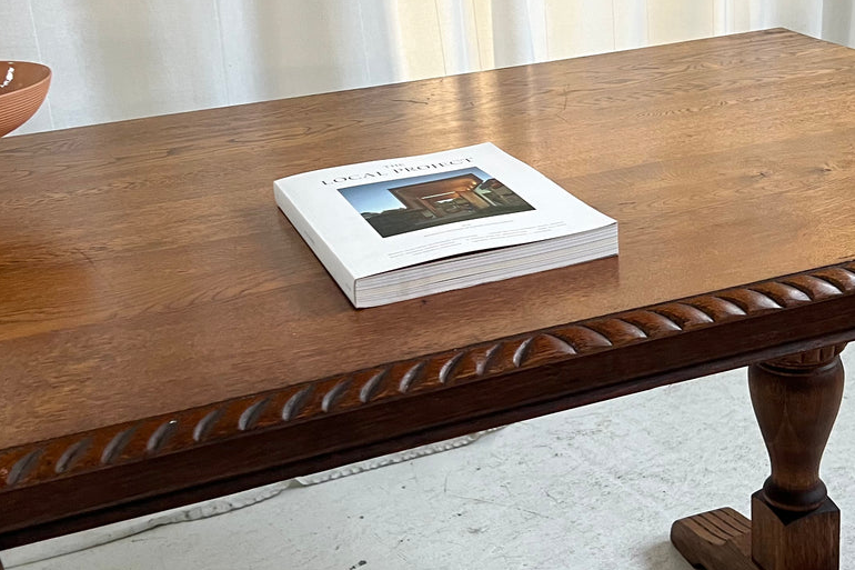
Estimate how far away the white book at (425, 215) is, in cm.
111.8
